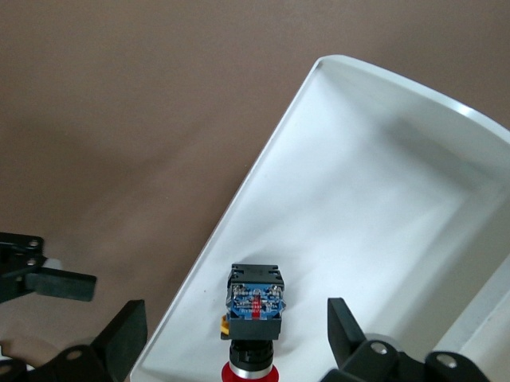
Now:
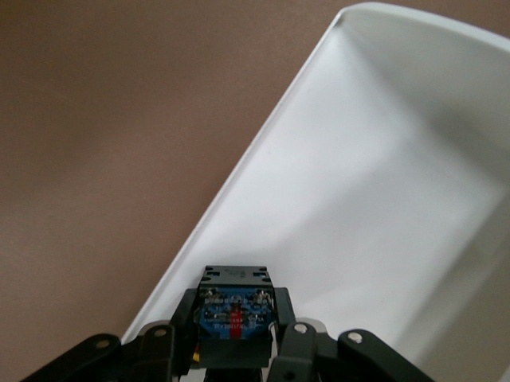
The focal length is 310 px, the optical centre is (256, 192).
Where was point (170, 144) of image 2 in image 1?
[186, 151]
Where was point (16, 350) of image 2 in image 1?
[73, 326]
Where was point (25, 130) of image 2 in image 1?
[62, 146]
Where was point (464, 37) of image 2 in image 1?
[411, 91]
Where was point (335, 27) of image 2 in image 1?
[315, 70]
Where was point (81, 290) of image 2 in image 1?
[120, 277]
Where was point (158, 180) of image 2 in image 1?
[177, 183]
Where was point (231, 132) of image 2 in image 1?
[238, 137]
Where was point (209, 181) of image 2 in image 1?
[222, 181]
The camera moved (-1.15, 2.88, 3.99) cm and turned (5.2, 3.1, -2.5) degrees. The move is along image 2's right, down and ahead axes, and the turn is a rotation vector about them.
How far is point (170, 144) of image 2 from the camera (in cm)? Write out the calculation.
In image 1: (186, 151)
Lens distortion: small
Corrected for the turn = (186, 151) rotated by (-5.2, -3.1, 2.5) degrees = (170, 176)
Parallax in y = 176 - 144 = 32 px
Pixels from centre = 176 - 192 = -16 px
Depth = (focal length * move down - pixels from centre * move ahead) / parallax = (310 * 2.88 - (-16) * 3.99) / 32 = (892.8 - (-63.84)) / 32 = 956.64 / 32 = 29.9 cm
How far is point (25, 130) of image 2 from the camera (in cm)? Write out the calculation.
In image 1: (62, 146)
Lens distortion: small
Corrected for the turn = (62, 146) rotated by (-5.2, -3.1, 2.5) degrees = (42, 164)
Parallax in y = 164 - 130 = 34 px
Pixels from centre = 164 - 192 = -28 px
Depth = (focal length * move down - pixels from centre * move ahead) / parallax = (310 * 2.88 - (-28) * 3.99) / 34 = (892.8 - (-111.72)) / 34 = 1004.52 / 34 = 29.5 cm
